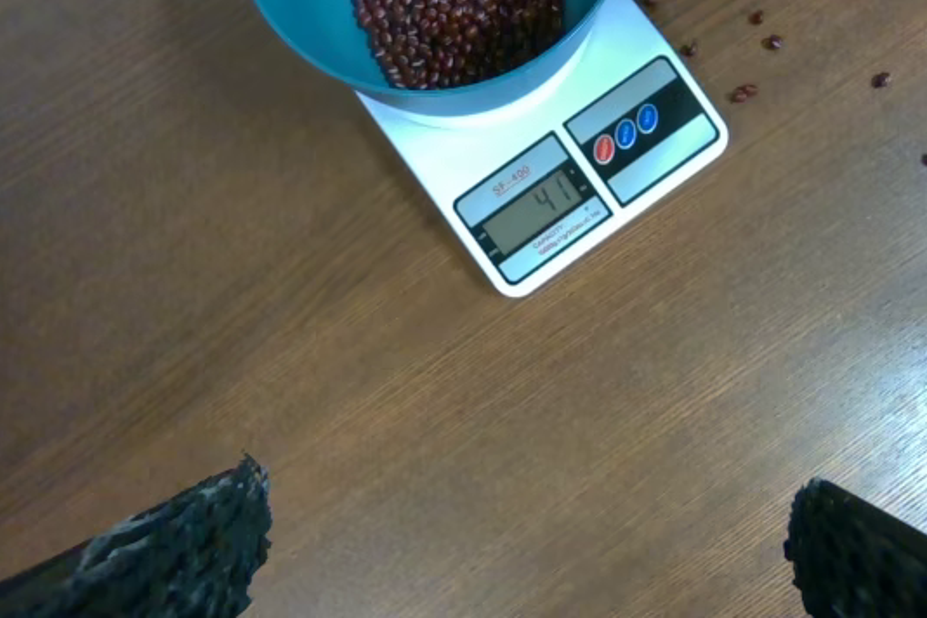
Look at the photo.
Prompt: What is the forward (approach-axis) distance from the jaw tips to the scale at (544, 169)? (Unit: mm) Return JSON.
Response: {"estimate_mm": 234}

